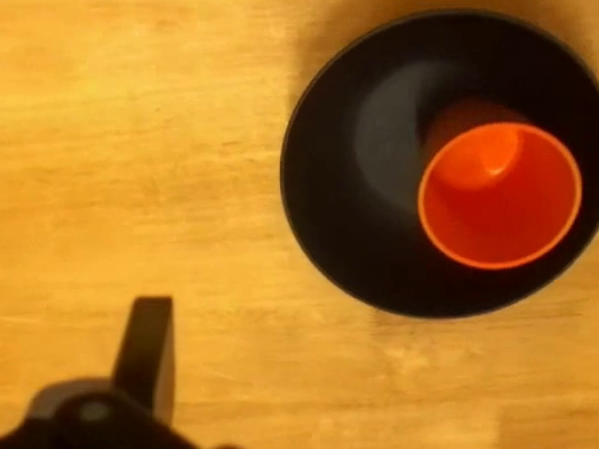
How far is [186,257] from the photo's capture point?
545 mm

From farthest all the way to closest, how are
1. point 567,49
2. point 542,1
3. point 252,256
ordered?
point 252,256 → point 542,1 → point 567,49

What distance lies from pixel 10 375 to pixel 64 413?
1.705ft

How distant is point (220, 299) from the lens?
557mm

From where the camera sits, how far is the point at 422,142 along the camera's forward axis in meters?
0.500

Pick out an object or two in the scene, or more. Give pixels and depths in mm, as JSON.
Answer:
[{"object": "orange cup", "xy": [500, 205], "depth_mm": 485}, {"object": "black bowl", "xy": [365, 201], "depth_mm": 511}]

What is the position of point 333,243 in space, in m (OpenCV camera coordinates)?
(0.019, 0.011, 0.483)

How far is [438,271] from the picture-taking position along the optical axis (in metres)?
0.502

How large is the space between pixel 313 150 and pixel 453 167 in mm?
89

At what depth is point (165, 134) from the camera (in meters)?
0.509

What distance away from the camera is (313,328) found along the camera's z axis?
564 millimetres

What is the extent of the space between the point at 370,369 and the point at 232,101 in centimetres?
20.9

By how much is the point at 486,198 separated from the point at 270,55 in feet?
0.497

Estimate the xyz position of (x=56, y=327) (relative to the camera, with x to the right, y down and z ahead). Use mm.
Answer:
(-169, 72, 573)

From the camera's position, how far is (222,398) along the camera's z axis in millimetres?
592

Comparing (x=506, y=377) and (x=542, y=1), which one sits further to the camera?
(x=506, y=377)

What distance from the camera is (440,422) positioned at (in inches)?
23.31

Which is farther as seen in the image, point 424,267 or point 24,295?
point 24,295
